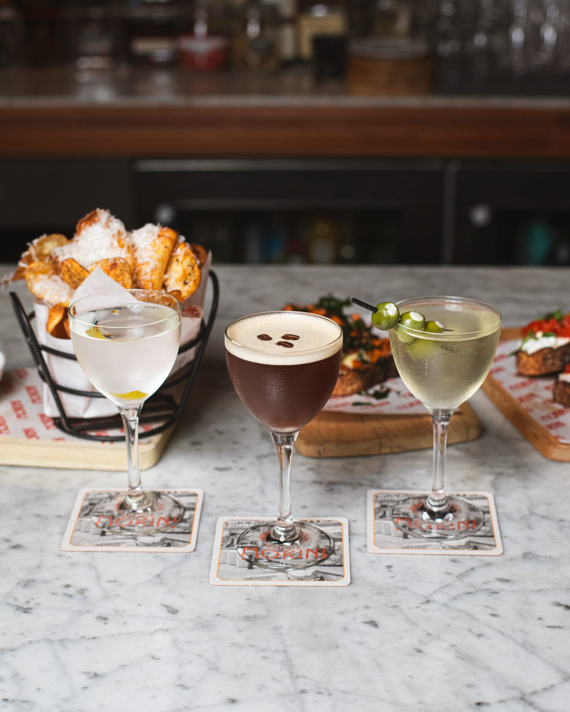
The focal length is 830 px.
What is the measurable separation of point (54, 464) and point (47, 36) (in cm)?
306

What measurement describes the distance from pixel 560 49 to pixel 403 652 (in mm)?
3026

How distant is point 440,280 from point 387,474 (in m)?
0.75

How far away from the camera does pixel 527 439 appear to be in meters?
1.06

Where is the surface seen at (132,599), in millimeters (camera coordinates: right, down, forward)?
(-142, 226, 765)

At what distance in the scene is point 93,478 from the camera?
982 mm

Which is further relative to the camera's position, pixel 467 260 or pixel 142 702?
pixel 467 260

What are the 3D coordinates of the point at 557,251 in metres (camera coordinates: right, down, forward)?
(0.97, -0.37, 2.94)

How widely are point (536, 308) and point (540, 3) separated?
2.19 meters

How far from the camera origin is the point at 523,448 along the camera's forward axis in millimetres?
1041

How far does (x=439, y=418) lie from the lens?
88 centimetres

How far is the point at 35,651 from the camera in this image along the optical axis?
699 mm

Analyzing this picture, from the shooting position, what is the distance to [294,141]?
9.09ft

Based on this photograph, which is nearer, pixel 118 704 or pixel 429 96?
pixel 118 704

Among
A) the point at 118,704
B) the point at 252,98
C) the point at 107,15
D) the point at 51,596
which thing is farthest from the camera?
the point at 107,15

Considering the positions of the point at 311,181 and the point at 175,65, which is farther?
the point at 175,65

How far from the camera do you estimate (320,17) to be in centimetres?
338

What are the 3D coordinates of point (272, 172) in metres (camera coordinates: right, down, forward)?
(-0.04, -0.62, 2.79)

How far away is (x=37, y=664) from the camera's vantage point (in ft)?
2.25

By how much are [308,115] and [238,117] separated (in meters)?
0.23

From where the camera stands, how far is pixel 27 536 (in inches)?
33.9

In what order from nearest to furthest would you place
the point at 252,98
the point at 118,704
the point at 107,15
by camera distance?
the point at 118,704
the point at 252,98
the point at 107,15

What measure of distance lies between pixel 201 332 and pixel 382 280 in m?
0.63
